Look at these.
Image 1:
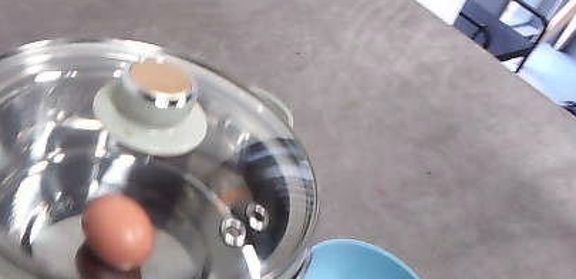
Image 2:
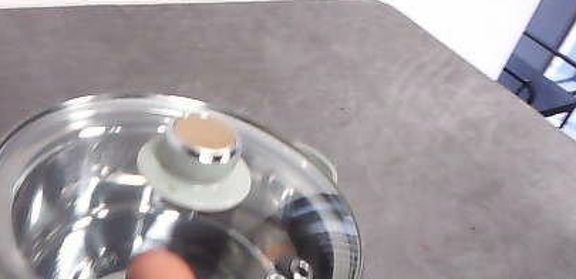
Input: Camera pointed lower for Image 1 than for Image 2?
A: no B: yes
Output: B
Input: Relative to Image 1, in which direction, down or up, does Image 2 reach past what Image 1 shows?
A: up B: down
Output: A
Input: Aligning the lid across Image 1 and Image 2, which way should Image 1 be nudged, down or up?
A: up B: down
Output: B
